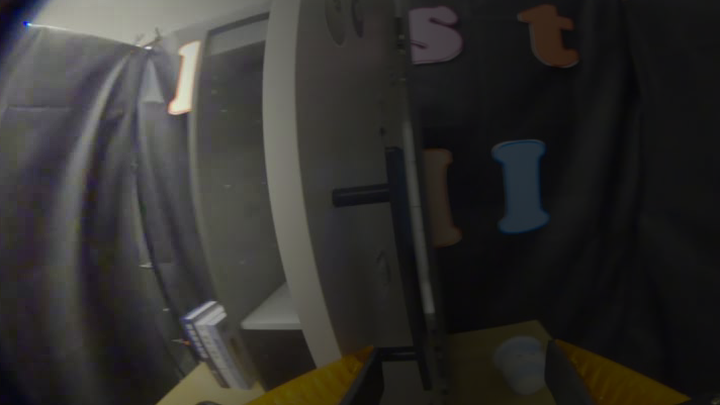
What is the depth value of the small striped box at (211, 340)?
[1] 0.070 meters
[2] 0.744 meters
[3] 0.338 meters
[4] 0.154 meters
[2]

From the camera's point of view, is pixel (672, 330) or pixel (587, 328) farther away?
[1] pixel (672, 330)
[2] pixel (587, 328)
[2]

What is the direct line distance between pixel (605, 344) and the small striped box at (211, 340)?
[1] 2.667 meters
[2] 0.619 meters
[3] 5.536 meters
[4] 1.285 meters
[4]

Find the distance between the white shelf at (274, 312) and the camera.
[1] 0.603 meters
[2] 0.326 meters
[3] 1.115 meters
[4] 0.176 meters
[1]

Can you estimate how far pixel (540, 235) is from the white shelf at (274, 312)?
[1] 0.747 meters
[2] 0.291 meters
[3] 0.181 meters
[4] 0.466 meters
[1]

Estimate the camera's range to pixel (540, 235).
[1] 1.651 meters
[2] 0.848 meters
[2]

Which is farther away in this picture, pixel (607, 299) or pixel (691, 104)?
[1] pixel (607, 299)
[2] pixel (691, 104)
[1]

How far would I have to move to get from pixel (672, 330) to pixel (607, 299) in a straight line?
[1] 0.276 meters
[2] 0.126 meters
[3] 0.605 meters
[1]

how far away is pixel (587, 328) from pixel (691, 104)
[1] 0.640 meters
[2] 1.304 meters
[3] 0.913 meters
[3]

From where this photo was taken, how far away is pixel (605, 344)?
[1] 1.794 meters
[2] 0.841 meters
[2]

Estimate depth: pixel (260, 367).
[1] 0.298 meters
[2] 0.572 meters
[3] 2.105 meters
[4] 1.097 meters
[2]

